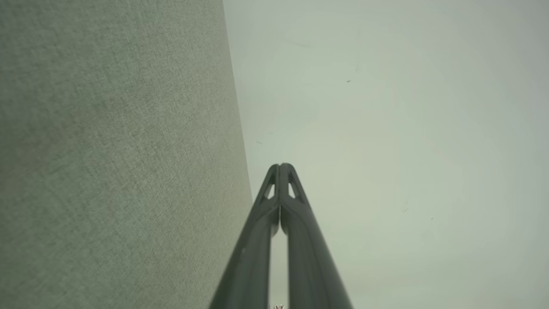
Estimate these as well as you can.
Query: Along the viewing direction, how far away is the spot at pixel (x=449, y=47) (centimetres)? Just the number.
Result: 45.7
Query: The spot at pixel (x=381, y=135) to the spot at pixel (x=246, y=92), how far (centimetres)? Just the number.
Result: 37.1
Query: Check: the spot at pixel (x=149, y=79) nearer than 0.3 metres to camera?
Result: Yep.
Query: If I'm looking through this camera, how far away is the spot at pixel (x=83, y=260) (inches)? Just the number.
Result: 5.3
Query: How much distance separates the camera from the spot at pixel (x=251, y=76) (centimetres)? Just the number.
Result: 55.9
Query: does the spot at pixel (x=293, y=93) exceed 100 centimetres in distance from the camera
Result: Nope.
